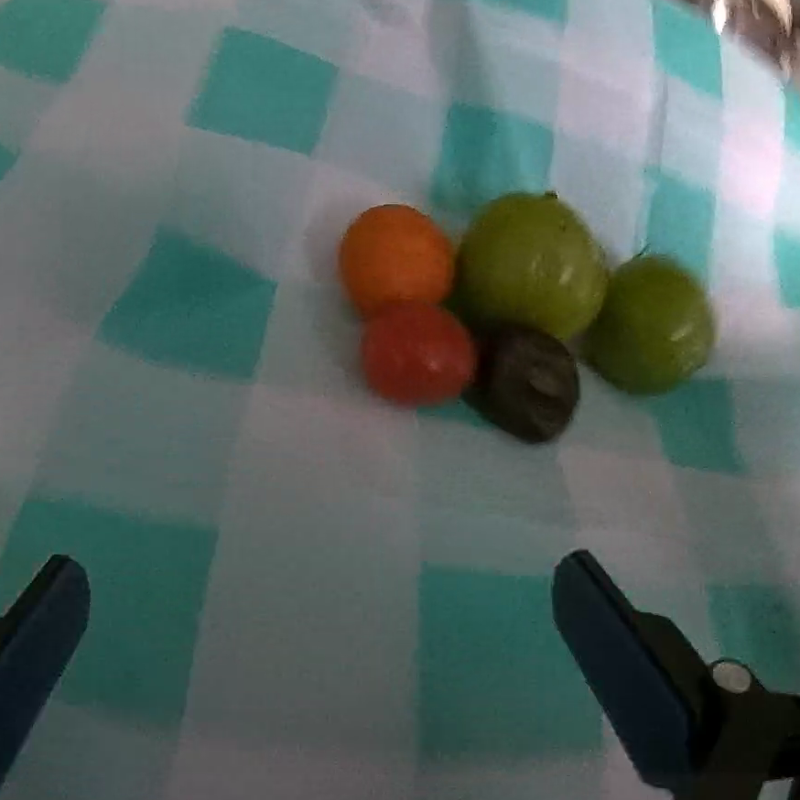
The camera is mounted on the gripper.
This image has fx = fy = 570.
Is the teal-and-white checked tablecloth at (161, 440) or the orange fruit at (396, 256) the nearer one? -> the teal-and-white checked tablecloth
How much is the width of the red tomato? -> approximately 39 millimetres
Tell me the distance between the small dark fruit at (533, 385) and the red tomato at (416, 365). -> approximately 42 millimetres
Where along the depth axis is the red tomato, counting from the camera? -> approximately 178 millimetres
